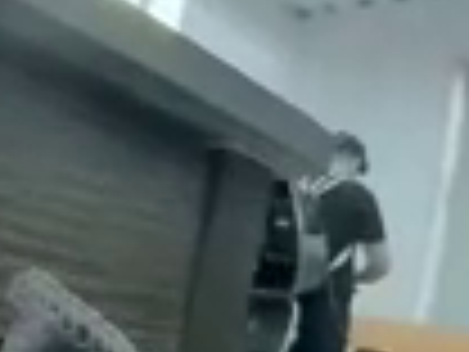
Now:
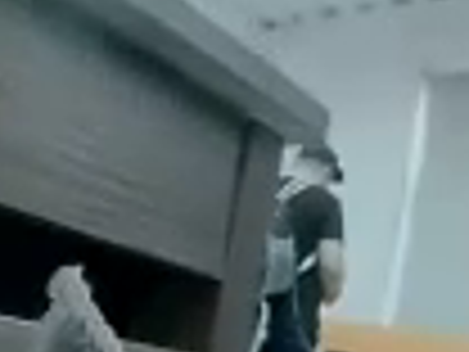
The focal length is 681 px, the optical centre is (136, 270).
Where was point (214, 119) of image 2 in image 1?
[184, 151]
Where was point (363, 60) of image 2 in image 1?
[397, 51]
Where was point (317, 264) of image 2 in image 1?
[351, 261]
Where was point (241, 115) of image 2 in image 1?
[212, 144]
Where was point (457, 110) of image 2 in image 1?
out of view
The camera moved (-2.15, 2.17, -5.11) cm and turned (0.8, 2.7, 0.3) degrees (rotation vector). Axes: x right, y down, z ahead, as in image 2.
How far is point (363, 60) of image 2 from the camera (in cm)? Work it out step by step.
Same point in image 1: (397, 51)
Lens distortion: too large to triangulate
Depth ≈ 412.4 cm
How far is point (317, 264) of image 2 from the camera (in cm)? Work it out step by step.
Same point in image 1: (351, 261)
Lens distortion: too large to triangulate
Depth ≈ 264.0 cm
